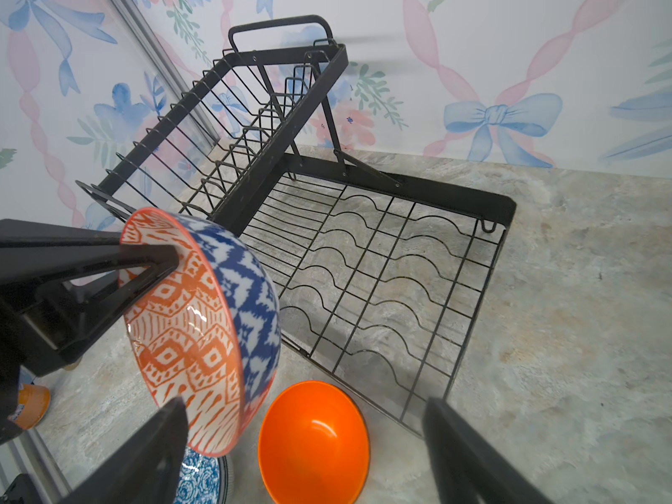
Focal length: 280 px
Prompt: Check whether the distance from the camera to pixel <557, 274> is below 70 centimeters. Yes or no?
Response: yes

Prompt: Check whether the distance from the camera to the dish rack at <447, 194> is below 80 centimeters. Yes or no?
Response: yes

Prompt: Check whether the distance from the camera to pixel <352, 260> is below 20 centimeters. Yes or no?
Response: no

